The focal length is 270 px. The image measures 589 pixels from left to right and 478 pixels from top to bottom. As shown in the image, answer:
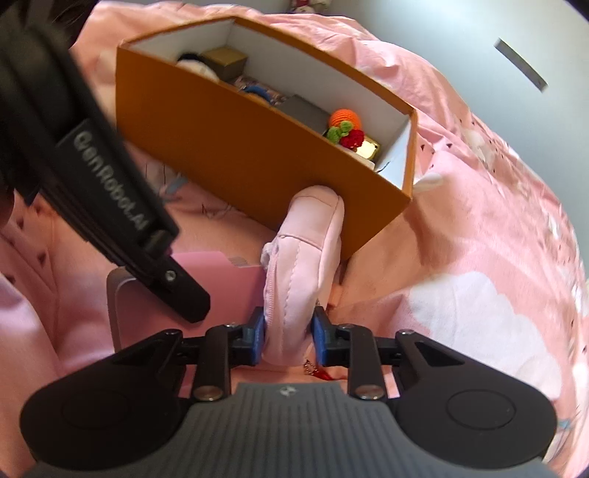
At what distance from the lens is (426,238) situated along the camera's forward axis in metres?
0.267

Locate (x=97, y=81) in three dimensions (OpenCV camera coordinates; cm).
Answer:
(-23.3, -20.1, 22.6)

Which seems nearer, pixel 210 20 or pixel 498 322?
pixel 498 322

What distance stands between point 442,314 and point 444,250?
8.9 cm

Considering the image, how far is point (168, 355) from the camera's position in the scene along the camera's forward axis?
7.2 cm

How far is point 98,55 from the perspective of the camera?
0.205 meters

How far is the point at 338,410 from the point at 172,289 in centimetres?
8.6

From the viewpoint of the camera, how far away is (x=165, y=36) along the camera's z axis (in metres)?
0.210

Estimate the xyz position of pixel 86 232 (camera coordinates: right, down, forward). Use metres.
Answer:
(-0.059, -0.004, 0.065)

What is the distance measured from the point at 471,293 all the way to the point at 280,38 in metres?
0.381

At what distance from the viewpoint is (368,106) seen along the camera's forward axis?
0.334m

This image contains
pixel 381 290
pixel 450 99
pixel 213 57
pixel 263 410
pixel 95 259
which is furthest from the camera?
pixel 450 99

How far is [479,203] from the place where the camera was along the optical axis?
0.939ft

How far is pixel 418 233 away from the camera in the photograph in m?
0.283

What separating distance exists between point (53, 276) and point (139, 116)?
0.175m

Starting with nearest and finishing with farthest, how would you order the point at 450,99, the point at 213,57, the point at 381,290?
the point at 381,290, the point at 213,57, the point at 450,99

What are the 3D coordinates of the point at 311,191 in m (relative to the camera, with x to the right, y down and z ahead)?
(0.017, -0.041, 0.200)

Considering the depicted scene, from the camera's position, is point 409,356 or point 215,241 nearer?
point 409,356

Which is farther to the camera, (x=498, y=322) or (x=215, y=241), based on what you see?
(x=215, y=241)

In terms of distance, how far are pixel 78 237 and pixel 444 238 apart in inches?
13.91

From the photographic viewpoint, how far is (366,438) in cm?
4.2

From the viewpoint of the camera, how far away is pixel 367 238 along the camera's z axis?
0.232m

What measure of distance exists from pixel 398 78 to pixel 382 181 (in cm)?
53.2
